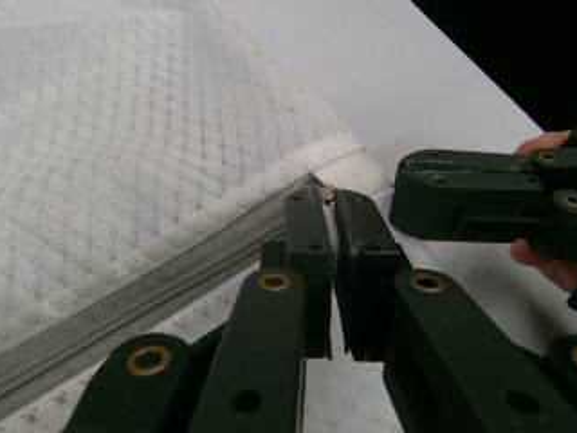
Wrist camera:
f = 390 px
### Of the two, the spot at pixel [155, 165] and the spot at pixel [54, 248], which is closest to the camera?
the spot at pixel [54, 248]

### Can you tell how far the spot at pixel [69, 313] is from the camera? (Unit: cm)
10.0 cm

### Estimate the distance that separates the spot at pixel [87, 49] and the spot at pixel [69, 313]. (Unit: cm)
12.3 cm

